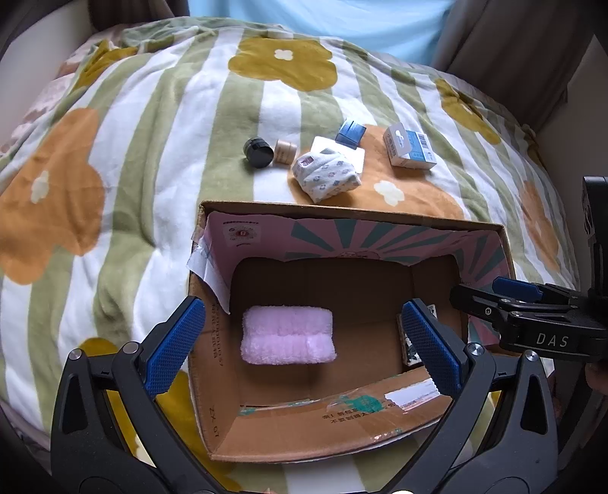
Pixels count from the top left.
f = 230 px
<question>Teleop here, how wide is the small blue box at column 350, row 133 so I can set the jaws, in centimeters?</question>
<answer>3.5 centimeters</answer>
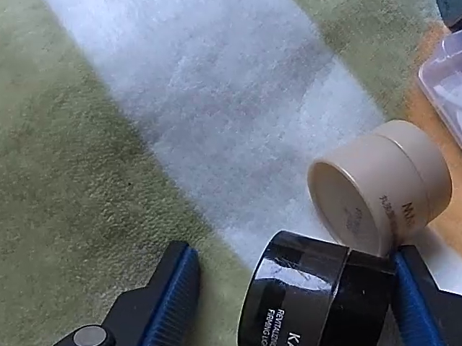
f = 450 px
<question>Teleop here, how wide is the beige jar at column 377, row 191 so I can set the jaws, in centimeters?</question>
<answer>4.0 centimeters</answer>
